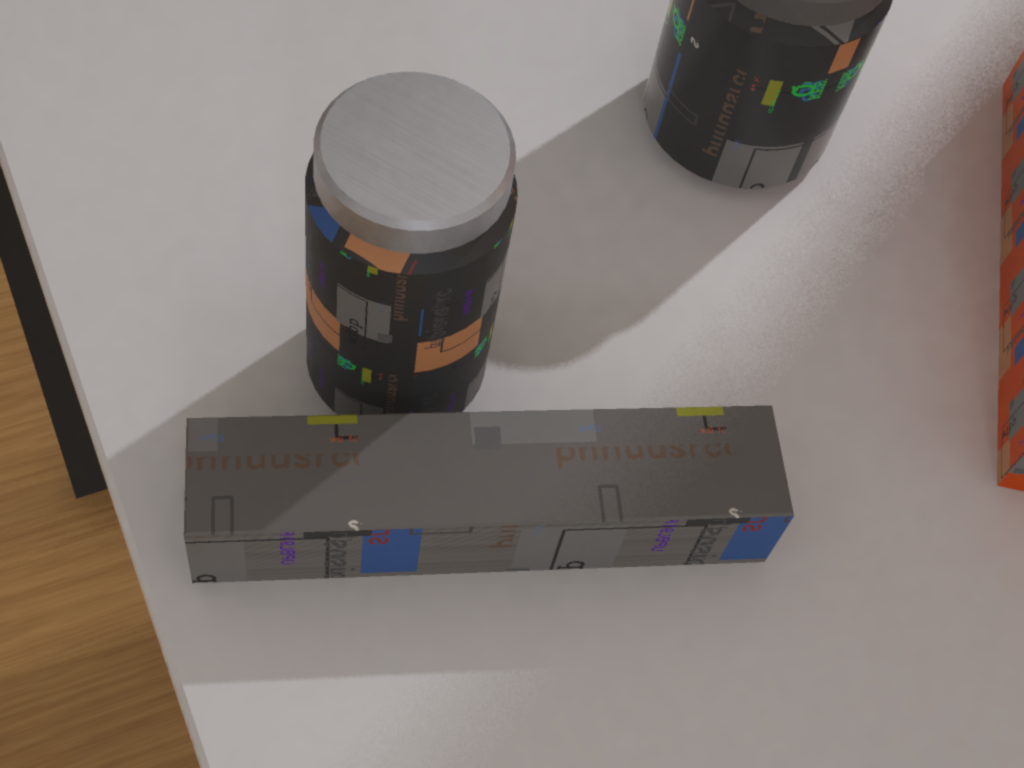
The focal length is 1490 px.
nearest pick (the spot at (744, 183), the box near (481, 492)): the box near (481, 492)
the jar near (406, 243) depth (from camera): 42.3 centimetres
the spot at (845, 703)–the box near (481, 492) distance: 14.0 centimetres
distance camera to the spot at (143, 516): 49.6 centimetres
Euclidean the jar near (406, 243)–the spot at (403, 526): 9.3 centimetres
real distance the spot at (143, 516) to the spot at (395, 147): 15.8 centimetres
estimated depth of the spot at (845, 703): 49.0 centimetres
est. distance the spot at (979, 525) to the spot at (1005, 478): 2.0 centimetres
